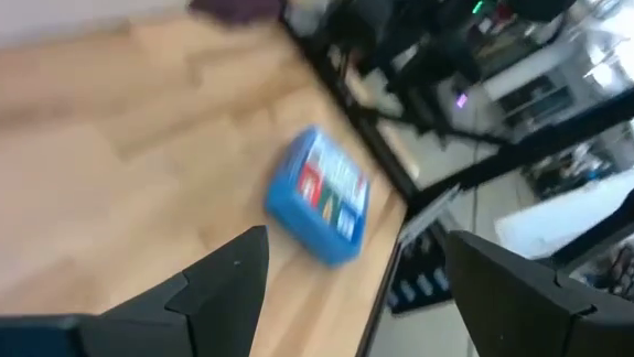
Need to know the nearer one: the spot at pixel (120, 108) or the spot at pixel (158, 18). Format: JSON Answer: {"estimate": "spot at pixel (120, 108)"}
Checking: how far is the spot at pixel (323, 247) from my camera right now in cm? Format: JSON Answer: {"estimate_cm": 47.0}
Now find how far the spot at pixel (120, 108) is from the spot at pixel (323, 247). (in cm) Format: JSON Answer: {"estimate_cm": 28.4}
Need depth of the spot at pixel (519, 316) from the camera. (in cm) Format: JSON Answer: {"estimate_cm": 7.1}
